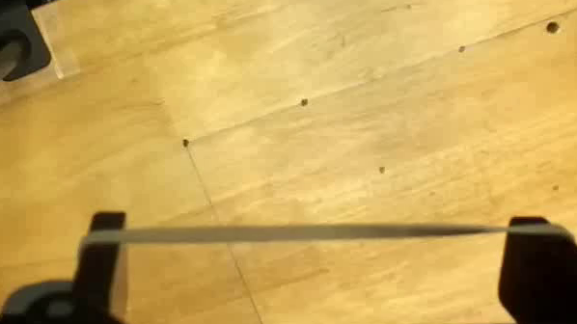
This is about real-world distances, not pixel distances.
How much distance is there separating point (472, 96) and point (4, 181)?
394mm

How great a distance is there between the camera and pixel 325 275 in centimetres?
63.6

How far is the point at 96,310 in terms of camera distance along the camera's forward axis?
11.2cm

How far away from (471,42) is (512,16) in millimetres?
35

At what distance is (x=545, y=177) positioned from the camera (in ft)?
2.05

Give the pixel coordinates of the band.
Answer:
(238, 235)

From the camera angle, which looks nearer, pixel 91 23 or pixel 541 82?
pixel 91 23

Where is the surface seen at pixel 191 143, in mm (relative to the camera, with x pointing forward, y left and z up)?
(584, 81, 16)

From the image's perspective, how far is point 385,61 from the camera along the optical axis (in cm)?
57.7

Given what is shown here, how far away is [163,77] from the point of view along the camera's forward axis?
56.3 cm

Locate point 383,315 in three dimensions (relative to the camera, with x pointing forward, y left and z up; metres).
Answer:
(0.654, -0.082, -0.137)

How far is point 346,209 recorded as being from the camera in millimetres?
617

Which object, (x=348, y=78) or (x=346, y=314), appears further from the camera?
(x=346, y=314)

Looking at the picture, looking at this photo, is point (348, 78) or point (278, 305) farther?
point (278, 305)

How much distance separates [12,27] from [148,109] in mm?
126

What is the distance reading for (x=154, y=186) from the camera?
0.59 m

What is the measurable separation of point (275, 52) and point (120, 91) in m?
0.13

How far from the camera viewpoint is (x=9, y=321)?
113mm
